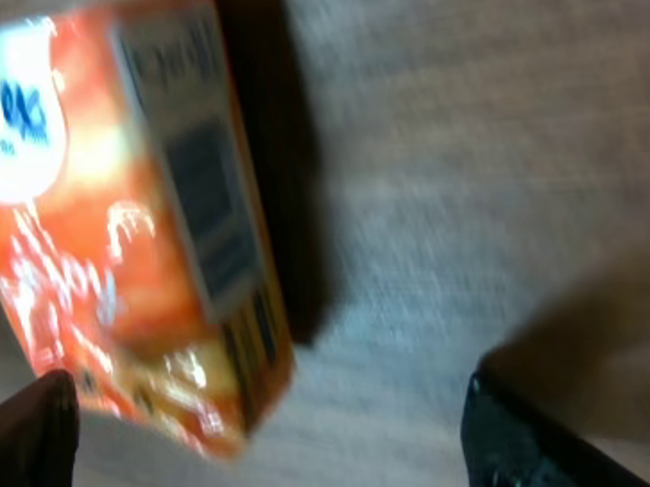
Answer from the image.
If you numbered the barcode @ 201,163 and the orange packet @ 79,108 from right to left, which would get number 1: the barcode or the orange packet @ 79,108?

the barcode

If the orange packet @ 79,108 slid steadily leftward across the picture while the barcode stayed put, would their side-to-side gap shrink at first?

no

